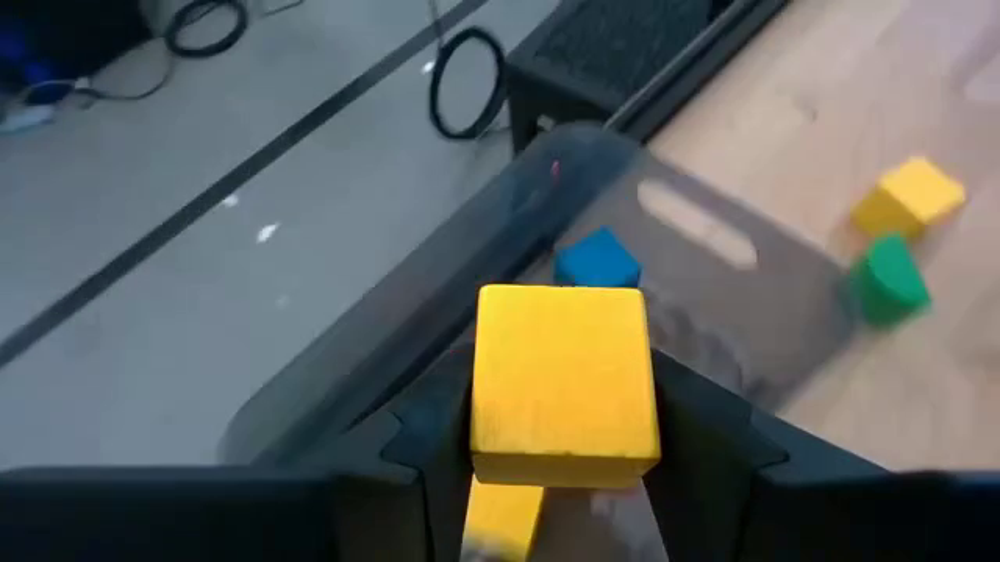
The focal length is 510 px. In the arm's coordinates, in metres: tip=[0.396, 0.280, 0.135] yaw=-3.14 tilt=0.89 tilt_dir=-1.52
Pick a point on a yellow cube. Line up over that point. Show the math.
Yellow cube: at (561, 380)
Spot straight below the gripper: (550, 374)
Offset right in the image ≈ 0.001 m
Offset up in the image ≈ -0.010 m
Image right, in the arm's axes = (cos(yaw), sin(yaw)) = (cos(-3.14), sin(-3.14)) = (-1.000, -0.002)
Image up, in the arm's axes = (-sin(yaw), cos(yaw)) = (0.002, -1.000)
Move = offset right · image right + offset up · image up = 0.001 · (-1.000, -0.002) + (-0.010) · (0.002, -1.000) = (-0.001, 0.010) m
New position = tip + move = (0.396, 0.280) + (-0.001, 0.010) = (0.395, 0.290) m
Length of the move = √((-0.001)² + 0.010²) = 0.010 m
Lined up to begin with (within 0.02 m)? 0.010 < 0.02, so yes
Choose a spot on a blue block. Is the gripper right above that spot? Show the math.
Blue block: at (596, 259)
Spot straight below the gripper: (550, 374)
Offset right in the image ≈ 0.027 m
Offset up in the image ≈ 0.094 m
Image right, in the arm's axes = (cos(yaw), sin(yaw)) = (cos(-3.14), sin(-3.14)) = (-1.000, -0.002)
Image up, in the arm's axes = (-sin(yaw), cos(yaw)) = (0.002, -1.000)
Move = offset right · image right + offset up · image up = 0.027 · (-1.000, -0.002) + 0.094 · (0.002, -1.000) = (-0.027, -0.094) m
New position = tip + move = (0.396, 0.280) + (-0.027, -0.094) = (0.369, 0.186) m
Length of the move = √((-0.027)² + (-0.094)²) = 0.098 m
Lined up (within 0.02 m)? 0.098 ≥ 0.02, so no
